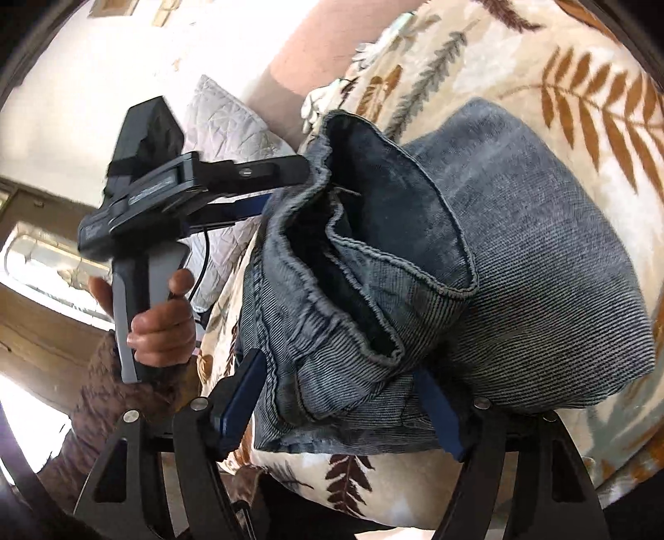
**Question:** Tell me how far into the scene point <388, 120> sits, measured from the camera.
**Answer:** ~24.6 cm

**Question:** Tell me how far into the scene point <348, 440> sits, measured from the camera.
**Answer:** ~15.0 cm

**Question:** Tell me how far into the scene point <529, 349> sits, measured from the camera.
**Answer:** ~6.9 cm

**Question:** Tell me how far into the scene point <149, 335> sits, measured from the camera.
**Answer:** ~13.6 cm

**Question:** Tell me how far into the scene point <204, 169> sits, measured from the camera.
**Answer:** ~9.5 cm

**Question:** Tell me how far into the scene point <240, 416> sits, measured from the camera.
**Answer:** ~7.8 cm

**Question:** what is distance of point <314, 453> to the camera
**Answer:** ~19.1 cm

